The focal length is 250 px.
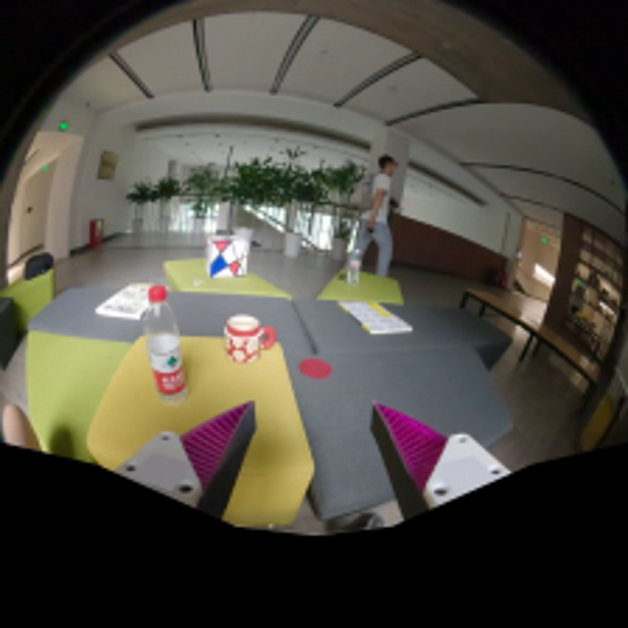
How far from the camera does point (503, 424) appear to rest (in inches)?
19.17

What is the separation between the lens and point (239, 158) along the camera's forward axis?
22.740 ft

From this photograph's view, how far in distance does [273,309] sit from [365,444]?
0.693 m

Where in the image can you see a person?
[379,217]

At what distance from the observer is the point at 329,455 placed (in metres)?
0.403

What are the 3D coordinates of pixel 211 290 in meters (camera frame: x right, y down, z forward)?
(-0.485, -0.109, 1.085)

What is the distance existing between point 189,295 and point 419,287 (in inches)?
148.66

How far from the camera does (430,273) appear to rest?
221.25 inches

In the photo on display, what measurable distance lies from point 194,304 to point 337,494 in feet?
2.854

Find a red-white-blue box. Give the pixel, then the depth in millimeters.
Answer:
(228, 256), 1248 millimeters

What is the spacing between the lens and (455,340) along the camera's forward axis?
101.4cm

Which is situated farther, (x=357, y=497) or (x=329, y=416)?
(x=329, y=416)

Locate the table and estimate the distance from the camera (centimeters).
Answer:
(141, 416), 33.5 centimeters

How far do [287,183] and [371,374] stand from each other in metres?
3.951

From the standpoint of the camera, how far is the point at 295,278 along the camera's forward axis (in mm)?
3143

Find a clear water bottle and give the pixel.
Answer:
(166,343)

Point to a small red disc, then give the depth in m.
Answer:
(318,368), 0.667 m

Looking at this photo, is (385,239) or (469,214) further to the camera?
(469,214)

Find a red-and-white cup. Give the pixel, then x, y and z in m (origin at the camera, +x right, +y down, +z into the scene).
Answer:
(248, 337), at (-0.147, 0.054, 0.530)

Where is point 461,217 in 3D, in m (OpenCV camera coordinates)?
(5.906, -3.865, 8.018)

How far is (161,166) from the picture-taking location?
626.8cm

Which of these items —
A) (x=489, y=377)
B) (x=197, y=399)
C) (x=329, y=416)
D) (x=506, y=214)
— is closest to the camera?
(x=197, y=399)

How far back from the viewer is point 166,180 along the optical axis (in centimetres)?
479.3
